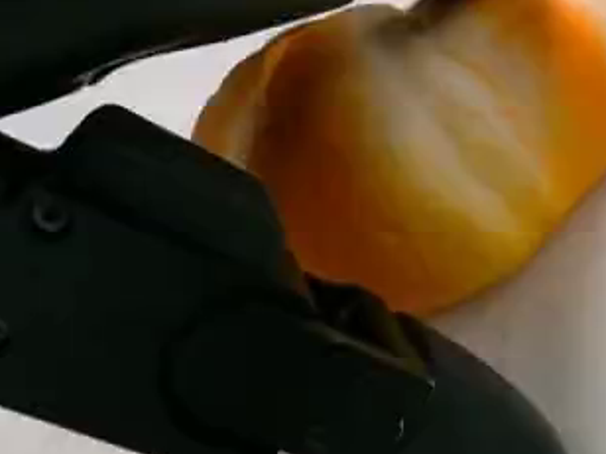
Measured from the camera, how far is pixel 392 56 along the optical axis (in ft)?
0.438

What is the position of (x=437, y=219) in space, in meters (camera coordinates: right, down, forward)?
(0.023, -0.001, 0.133)

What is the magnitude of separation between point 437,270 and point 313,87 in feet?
0.128

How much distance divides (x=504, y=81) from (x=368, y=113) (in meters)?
0.025

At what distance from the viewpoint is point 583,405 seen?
127 mm

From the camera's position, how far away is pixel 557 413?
0.422 feet

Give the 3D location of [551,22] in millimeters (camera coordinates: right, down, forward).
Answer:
(44, -36, 131)

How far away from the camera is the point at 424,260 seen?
0.136 m

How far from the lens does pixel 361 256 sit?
0.452 ft

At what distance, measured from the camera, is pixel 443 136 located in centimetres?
13.3

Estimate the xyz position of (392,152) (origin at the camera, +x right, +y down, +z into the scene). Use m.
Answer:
(0.015, -0.013, 0.132)

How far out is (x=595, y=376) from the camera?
0.420 ft

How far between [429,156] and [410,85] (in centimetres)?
1.3

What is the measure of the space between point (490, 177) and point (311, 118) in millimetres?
33

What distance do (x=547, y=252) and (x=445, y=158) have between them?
0.033 metres

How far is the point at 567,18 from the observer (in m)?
0.130

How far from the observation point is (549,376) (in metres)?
0.134

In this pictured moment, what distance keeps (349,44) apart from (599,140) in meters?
0.049
